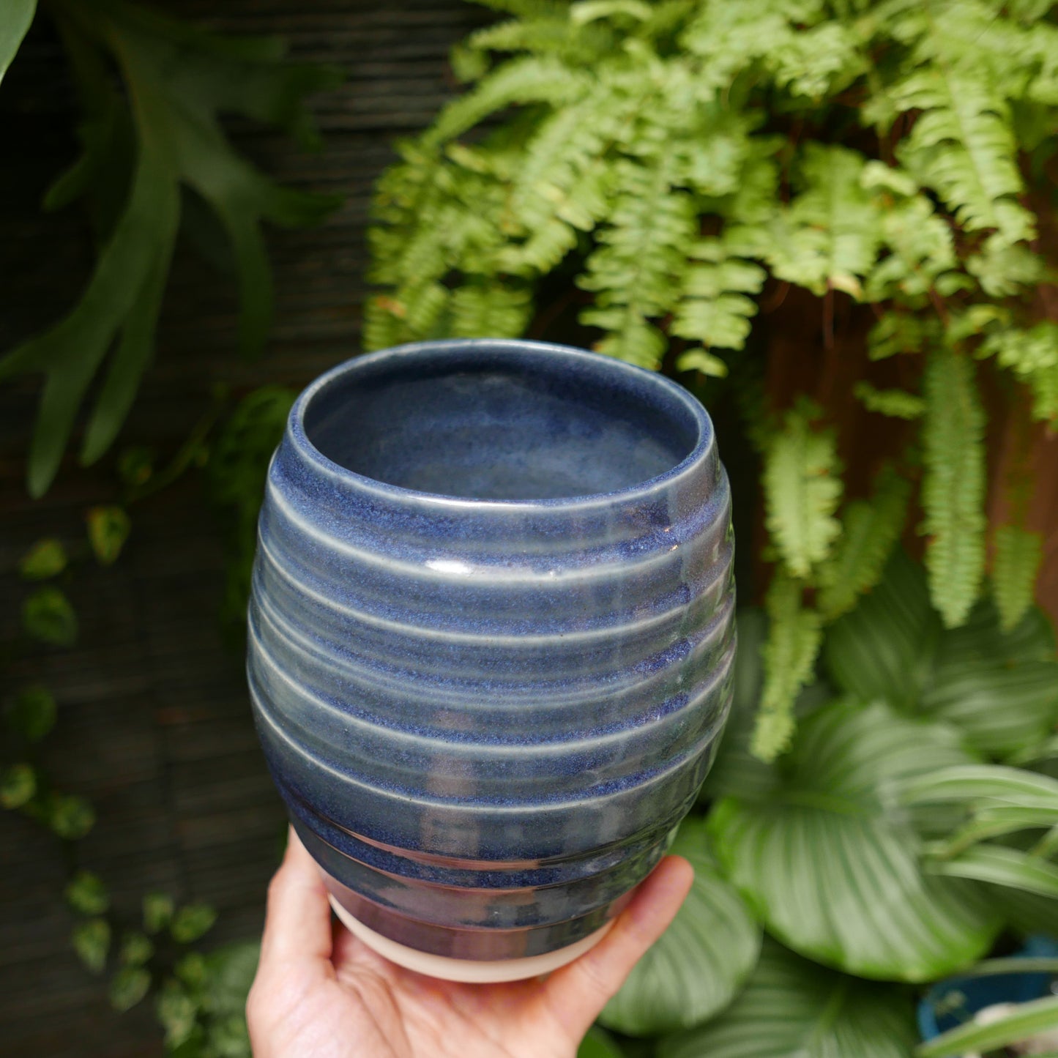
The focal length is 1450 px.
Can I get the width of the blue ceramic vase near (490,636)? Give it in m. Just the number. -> 0.125
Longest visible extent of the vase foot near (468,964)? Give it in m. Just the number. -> 0.075
